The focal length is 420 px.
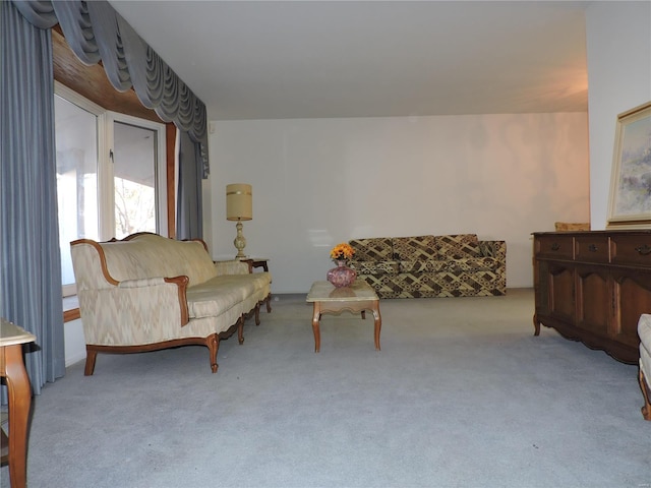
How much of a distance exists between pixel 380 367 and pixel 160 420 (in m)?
1.31

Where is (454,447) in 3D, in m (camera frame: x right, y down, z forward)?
(0.49, 0.78, 1.59)

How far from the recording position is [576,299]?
2.88m

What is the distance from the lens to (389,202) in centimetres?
631

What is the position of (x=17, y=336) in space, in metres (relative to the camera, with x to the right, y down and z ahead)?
(-0.87, 0.26, 1.17)

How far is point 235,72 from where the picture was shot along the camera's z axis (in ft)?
14.3

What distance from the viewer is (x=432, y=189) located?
632cm

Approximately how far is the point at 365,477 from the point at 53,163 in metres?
2.48

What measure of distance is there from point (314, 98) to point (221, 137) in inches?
70.3

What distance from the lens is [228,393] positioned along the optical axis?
2221mm

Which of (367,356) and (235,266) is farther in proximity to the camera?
(235,266)

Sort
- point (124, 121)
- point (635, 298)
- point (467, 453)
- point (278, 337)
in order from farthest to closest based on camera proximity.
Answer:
point (124, 121), point (278, 337), point (635, 298), point (467, 453)

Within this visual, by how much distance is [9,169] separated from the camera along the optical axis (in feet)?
7.14

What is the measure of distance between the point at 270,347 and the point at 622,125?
118 inches

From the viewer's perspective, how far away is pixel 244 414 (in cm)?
194

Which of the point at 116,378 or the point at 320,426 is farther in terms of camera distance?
the point at 116,378

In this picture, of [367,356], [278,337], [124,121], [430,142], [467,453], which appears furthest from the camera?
[430,142]

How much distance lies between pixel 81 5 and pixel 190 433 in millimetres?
2564

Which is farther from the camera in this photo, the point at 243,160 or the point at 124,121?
the point at 243,160

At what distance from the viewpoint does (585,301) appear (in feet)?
9.14

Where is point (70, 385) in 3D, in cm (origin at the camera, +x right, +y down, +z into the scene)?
(-147, 82, 241)

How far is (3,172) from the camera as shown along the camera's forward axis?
2.14 metres

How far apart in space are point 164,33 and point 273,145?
2913 mm
